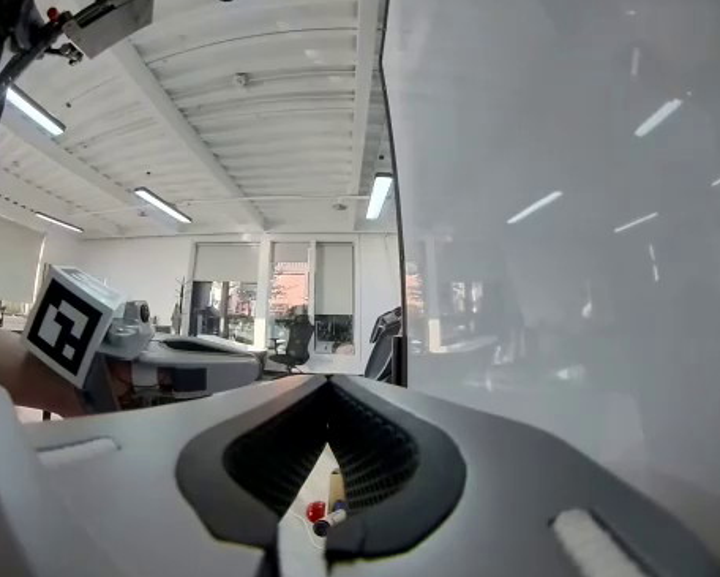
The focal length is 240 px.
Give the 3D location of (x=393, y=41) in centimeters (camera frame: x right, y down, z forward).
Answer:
(7.2, -40.8, 28.1)

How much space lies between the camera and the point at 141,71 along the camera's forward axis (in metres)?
0.860

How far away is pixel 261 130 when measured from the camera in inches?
70.72

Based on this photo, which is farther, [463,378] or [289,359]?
[289,359]

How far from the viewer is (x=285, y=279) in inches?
137.64

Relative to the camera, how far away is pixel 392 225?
12.406ft

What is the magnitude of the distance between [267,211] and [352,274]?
1.640 metres

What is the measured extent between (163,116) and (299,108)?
46.11 inches

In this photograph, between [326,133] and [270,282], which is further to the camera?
[270,282]

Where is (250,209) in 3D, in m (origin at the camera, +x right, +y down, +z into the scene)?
(-1.605, -1.145, 3.145)

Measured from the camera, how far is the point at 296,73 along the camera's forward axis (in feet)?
4.136

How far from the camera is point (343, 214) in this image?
3451 mm

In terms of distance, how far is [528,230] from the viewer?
0.118 meters

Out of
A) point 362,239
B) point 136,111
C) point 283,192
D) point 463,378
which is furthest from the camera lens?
point 362,239

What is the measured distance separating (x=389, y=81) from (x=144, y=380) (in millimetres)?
557

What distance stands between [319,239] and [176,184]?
226.3 cm

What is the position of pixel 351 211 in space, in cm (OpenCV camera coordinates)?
(-11.1, -109.3, 326.6)

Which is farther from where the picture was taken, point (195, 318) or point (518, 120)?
point (195, 318)

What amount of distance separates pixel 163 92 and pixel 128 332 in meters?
2.301

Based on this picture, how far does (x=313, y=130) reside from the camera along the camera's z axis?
187.7 cm

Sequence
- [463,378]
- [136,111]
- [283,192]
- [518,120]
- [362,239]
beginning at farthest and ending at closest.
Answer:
[362,239], [283,192], [136,111], [463,378], [518,120]

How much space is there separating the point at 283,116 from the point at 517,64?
2.199 metres

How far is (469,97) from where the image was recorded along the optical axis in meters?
0.144
